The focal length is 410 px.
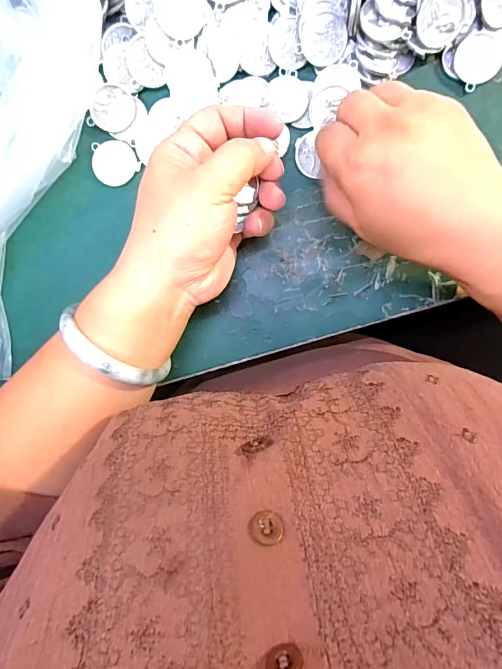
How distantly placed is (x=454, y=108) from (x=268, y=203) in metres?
0.104

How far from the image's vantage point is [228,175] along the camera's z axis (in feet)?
0.660

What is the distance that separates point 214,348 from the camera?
28.1cm

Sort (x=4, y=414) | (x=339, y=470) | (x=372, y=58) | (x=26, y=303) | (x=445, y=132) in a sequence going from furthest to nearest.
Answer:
1. (x=26, y=303)
2. (x=372, y=58)
3. (x=4, y=414)
4. (x=445, y=132)
5. (x=339, y=470)

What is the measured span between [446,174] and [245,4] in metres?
0.174

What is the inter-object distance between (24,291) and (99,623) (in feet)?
0.723

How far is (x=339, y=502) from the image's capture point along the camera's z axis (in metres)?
0.166

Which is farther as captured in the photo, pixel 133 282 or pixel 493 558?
pixel 133 282

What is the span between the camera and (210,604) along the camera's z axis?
5.63 inches

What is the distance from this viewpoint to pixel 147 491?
175mm

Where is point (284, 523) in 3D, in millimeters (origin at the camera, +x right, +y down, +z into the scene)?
(13, 75, 164)

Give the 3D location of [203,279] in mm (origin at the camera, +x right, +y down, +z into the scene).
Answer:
(-26, -30, 224)

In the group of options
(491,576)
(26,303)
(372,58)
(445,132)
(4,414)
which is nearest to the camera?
(491,576)

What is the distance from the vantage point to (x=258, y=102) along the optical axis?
0.876 feet

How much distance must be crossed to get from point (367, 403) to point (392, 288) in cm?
10.6

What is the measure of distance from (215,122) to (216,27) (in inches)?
3.24

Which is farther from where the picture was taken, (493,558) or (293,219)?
(293,219)

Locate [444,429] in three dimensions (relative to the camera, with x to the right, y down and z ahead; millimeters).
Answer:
(85, 41, 179)

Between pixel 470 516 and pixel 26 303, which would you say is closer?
pixel 470 516

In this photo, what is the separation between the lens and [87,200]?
0.281 m

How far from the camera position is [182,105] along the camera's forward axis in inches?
10.81

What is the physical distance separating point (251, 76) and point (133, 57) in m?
0.077

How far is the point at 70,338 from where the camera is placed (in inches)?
8.63
